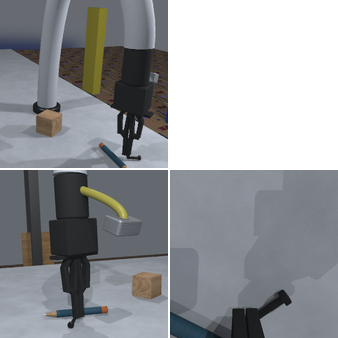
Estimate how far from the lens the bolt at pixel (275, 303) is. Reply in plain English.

The depth of the bolt at pixel (275, 303) is 180 millimeters.

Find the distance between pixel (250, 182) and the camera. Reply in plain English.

Pixel (250, 182) appears at a camera distance of 161 millimeters.

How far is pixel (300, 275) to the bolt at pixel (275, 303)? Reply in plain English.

Going straight from pixel (300, 275) to the bolt at pixel (275, 303) covers 27 millimeters.

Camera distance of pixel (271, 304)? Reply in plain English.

Along the camera's viewing axis, pixel (271, 304) is 181 millimeters out.

